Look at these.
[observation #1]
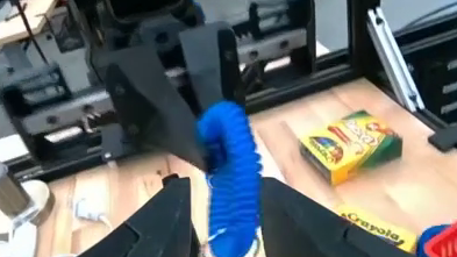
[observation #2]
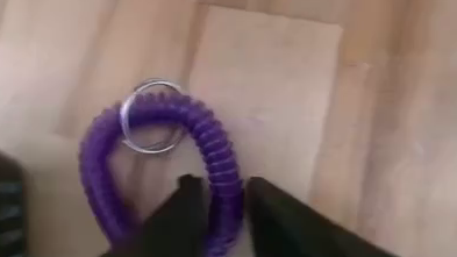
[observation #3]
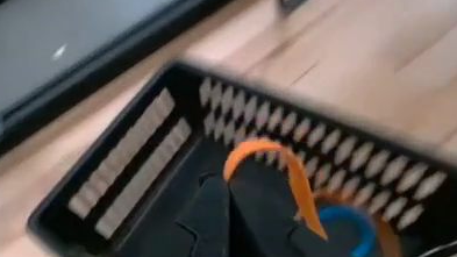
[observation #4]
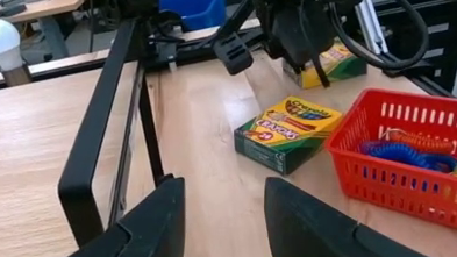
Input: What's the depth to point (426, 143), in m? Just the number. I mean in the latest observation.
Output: 0.361
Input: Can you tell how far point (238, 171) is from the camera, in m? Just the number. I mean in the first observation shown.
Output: 0.134
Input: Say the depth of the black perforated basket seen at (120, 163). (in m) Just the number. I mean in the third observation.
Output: 0.189
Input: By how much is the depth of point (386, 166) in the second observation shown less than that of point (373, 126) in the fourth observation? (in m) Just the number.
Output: 0.279
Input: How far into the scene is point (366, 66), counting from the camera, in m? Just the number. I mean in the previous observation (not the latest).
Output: 0.249
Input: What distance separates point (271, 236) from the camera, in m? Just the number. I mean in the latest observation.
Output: 0.099
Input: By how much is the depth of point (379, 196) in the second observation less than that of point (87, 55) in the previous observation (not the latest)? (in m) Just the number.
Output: 0.163
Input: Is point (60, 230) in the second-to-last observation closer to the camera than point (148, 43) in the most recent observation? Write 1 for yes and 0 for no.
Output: 1
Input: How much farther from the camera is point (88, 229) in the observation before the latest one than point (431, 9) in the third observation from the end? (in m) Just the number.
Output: 0.070
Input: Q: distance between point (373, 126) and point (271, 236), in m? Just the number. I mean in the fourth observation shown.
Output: 0.320
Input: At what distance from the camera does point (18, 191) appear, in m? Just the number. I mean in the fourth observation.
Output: 0.169
